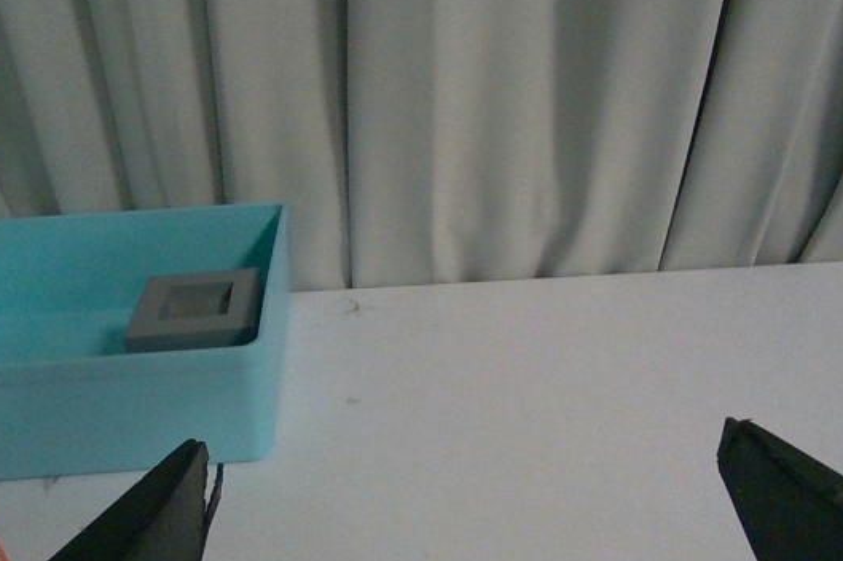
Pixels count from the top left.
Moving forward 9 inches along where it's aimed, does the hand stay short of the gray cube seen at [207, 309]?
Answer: Yes.
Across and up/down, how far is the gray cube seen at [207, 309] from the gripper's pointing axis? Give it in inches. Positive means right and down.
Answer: -5.6, 6.7
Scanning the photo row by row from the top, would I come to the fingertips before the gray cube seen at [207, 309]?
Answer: No.
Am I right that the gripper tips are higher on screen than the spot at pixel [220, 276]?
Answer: No.
